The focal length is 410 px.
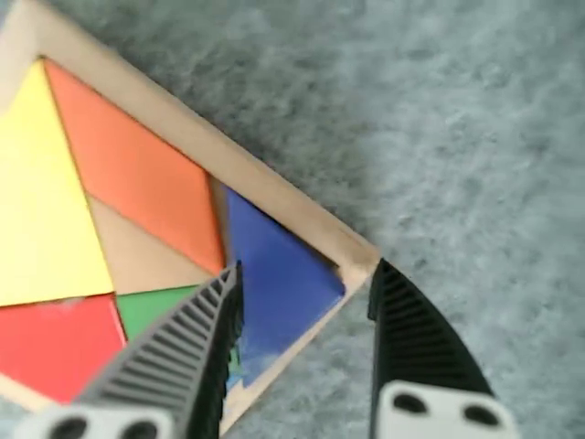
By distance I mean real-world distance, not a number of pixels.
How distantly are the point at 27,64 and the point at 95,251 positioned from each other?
5.7cm

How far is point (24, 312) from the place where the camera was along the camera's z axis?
0.467 feet

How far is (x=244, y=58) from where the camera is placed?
0.413 ft

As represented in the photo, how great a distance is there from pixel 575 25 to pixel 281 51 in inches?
3.52

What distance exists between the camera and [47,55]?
0.113 metres

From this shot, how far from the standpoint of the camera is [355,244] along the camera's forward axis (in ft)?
0.450

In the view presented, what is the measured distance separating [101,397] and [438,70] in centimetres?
12.4

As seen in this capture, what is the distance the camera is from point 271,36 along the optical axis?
0.124 m

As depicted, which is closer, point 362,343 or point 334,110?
point 334,110

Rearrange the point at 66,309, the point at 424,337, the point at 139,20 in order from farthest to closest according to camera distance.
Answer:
1. the point at 66,309
2. the point at 139,20
3. the point at 424,337

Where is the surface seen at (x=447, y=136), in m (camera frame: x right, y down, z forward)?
(0.051, -0.028, 0.134)

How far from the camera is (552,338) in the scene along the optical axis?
0.526 ft

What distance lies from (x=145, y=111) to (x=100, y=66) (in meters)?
0.016

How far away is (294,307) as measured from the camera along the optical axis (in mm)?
141

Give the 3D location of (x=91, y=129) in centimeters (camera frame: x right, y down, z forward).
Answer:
(-5.8, -2.7, 12.1)

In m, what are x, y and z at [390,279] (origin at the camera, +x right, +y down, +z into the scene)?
(0.028, 0.016, 0.117)

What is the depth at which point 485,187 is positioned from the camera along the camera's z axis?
0.458 feet

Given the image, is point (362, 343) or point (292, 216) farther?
point (362, 343)

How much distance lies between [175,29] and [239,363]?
11.2cm

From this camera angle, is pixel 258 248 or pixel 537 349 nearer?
pixel 258 248

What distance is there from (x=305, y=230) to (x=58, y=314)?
90 mm

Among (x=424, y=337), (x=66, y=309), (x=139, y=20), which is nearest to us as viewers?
(x=424, y=337)

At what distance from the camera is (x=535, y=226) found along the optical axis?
144 millimetres
